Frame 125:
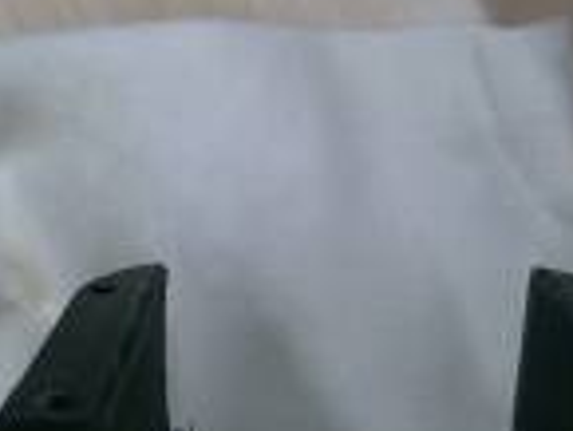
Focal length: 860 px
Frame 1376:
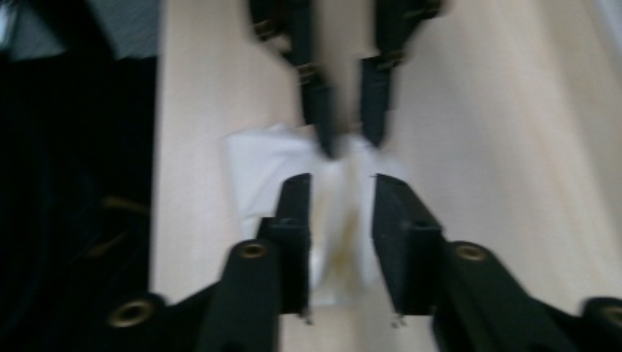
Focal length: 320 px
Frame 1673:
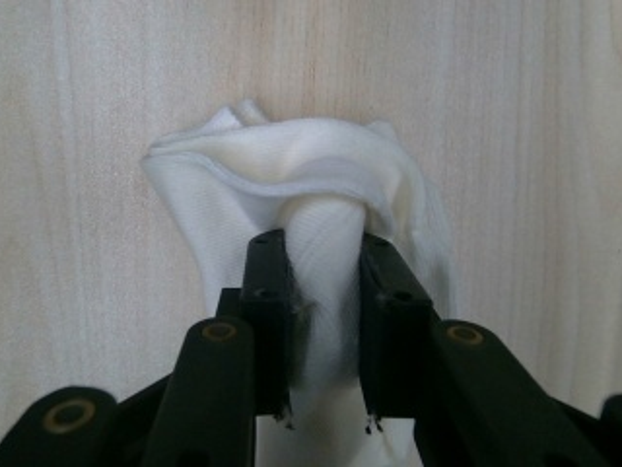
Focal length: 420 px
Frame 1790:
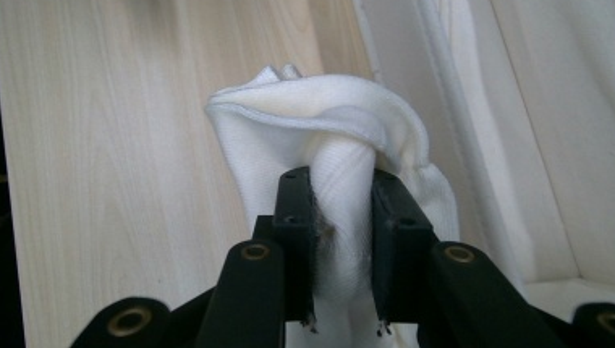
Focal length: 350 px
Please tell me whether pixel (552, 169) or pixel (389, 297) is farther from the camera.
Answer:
Pixel (552, 169) is deeper.
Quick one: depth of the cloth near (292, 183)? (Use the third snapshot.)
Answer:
Looks like 3.5 inches.
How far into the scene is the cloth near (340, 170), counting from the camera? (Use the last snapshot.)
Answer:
I'd say 3.6 inches.
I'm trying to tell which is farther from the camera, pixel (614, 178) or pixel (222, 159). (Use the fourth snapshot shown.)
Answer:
Pixel (222, 159) is the farther one.
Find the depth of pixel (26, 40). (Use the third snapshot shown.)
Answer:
Depth: 4.2 inches.
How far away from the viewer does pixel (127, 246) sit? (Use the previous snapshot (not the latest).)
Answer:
Roughly 4.5 inches.
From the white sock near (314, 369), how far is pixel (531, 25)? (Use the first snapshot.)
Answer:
About 2.4 inches.
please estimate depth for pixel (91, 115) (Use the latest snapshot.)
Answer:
Approximately 10.2 inches.
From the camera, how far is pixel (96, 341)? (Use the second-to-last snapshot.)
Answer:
I'd say 4.6 inches.
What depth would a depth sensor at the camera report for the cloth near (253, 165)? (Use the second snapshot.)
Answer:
Its depth is about 6.1 inches.
